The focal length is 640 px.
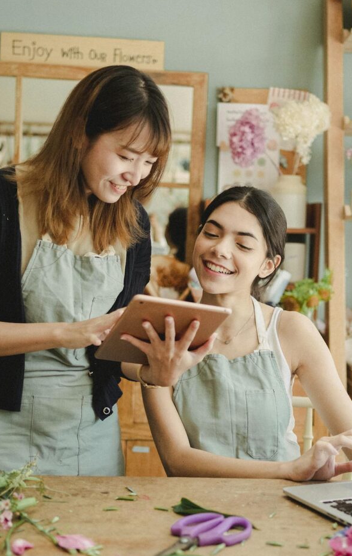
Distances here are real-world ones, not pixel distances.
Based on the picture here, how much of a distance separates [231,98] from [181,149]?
1.15 ft

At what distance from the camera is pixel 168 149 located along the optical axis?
156 centimetres

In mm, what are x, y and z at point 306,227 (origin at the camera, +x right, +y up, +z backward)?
(640, 246, -3151)

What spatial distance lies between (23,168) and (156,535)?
3.26 feet

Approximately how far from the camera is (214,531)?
1023mm

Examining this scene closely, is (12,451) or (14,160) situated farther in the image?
(14,160)

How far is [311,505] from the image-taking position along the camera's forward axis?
118 centimetres

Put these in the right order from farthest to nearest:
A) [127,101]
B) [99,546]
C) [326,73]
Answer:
[326,73] > [127,101] > [99,546]

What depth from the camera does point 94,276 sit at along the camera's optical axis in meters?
1.64

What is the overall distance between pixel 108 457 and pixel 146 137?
2.67ft

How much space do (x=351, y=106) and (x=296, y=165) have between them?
20.6 inches

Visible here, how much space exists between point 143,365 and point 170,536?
0.53 m

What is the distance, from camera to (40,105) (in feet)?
10.3

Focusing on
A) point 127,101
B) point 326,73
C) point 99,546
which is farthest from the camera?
point 326,73

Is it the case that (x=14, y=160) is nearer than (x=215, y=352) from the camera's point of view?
No

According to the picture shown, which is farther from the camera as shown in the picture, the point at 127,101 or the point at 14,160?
the point at 14,160

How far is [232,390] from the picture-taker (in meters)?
1.62

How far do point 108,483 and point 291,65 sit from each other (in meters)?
2.52

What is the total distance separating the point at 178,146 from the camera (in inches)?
125

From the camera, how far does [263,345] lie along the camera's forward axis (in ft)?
5.55

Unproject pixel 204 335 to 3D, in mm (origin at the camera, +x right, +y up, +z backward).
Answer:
(61, -123, -1370)

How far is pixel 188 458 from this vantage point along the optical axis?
1479mm

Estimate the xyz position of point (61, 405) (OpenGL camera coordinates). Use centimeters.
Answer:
(-28, -31, -158)
